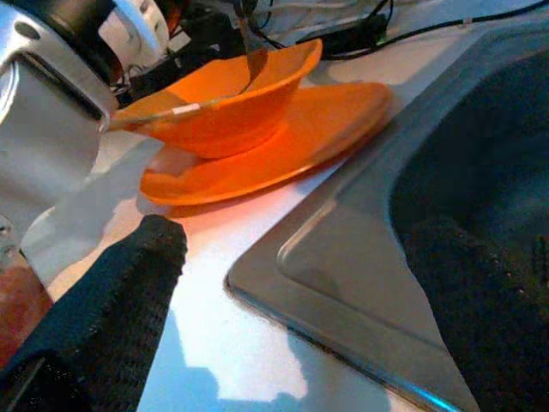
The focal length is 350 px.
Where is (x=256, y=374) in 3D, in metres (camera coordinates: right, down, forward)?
(-0.005, 0.068, 0.134)

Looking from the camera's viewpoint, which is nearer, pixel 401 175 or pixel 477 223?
pixel 401 175

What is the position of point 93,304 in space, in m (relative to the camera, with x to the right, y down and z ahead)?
(-0.032, 0.019, 0.061)

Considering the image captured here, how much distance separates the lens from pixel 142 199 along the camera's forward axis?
1.010 feet

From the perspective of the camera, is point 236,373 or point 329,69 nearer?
point 236,373

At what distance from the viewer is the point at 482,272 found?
69 mm

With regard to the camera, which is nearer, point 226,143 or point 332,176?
point 332,176

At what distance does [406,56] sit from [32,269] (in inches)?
16.94

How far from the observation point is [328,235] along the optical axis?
184 millimetres

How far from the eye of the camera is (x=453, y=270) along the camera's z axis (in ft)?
0.256

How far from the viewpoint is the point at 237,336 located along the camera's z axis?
0.499 feet

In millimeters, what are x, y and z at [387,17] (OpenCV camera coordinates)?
(162, -254, 474)

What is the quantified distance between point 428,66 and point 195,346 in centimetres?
34.2

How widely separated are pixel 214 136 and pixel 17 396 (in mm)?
231

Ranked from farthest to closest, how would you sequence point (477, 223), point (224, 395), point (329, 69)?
point (329, 69) → point (477, 223) → point (224, 395)

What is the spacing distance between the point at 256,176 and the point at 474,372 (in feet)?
0.648

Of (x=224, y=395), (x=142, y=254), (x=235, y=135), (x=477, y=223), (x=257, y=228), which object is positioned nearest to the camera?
(x=142, y=254)

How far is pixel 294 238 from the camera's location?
190mm

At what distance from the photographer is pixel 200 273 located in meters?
0.197

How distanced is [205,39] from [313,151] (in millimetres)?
465

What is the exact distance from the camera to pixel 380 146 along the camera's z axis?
0.244 m

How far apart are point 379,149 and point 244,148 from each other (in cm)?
11.4

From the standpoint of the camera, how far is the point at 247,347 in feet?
0.480
